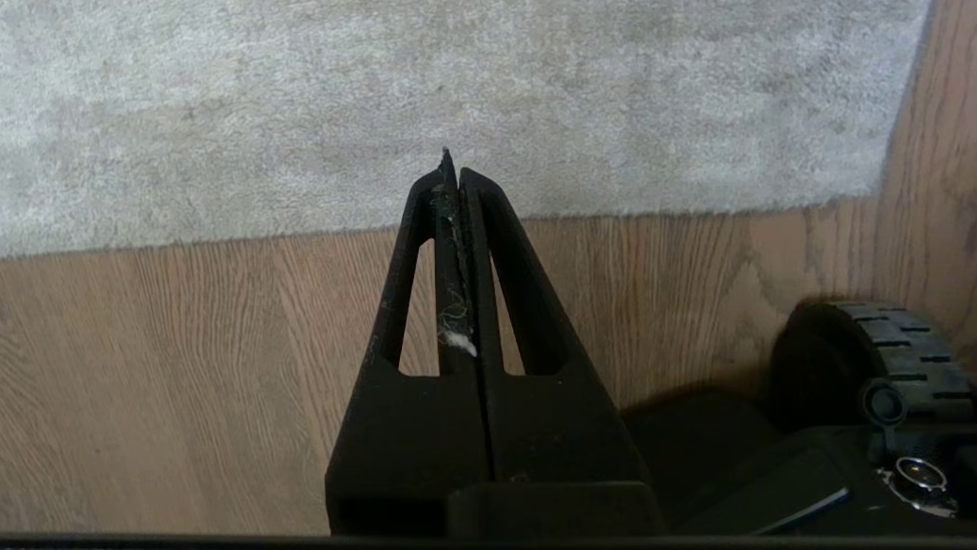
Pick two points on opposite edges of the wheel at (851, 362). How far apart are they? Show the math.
Physical size ≈ 13.5 cm
Endpoints: (770, 367), (953, 358)
Size in pixels = sqrt((953 - 770)^2 + (367 - 358)^2) = 183 px
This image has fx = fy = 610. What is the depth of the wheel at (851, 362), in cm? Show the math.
Distance from the camera = focal length * physical size / size in pixels = 610 * 13.5 / 183 = 45.0 cm
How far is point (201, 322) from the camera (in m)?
0.563
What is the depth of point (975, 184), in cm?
47.6
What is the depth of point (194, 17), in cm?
43.7
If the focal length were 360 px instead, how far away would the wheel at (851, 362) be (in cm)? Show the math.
Distance from the camera = focal length * physical size / size in pixels = 360 * 13.5 / 183 = 26.6 cm
